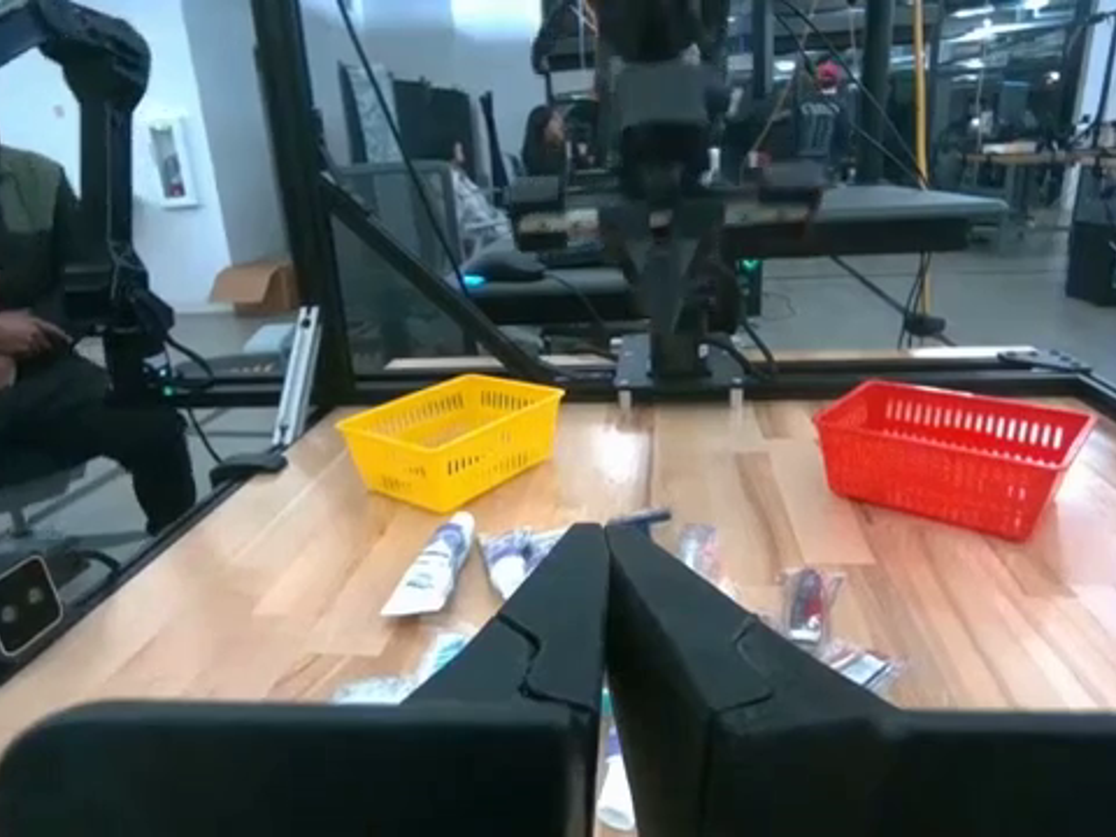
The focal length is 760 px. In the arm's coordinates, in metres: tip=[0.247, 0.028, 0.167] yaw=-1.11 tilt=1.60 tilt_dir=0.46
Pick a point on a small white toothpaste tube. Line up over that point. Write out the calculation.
Small white toothpaste tube: at (421, 594)
Going straight down, the gripper lands: below the image
Gap right in the image ≈ -0.090 m
Gap up in the image ≈ 0.270 m
Image right, in the arm's axes = (cos(yaw), sin(yaw)) = (cos(-1.11), sin(-1.11)) = (0.445, -0.896)
Image up, in the arm's axes = (-sin(yaw), cos(yaw)) = (0.896, 0.445)
Move = gap right * image right + gap up * image up = -0.090 * (0.445, -0.896) + 0.270 * (0.896, 0.445) = (0.202, 0.201) m
New position = tip + move = (0.247, 0.028) + (0.202, 0.201) = (0.449, 0.229) m
Distance to move = sqrt(0.202^2 + 0.201^2) = 0.285 m
Lined up before moving (within 0.02 m)? 0.285 >= 0.02, so no
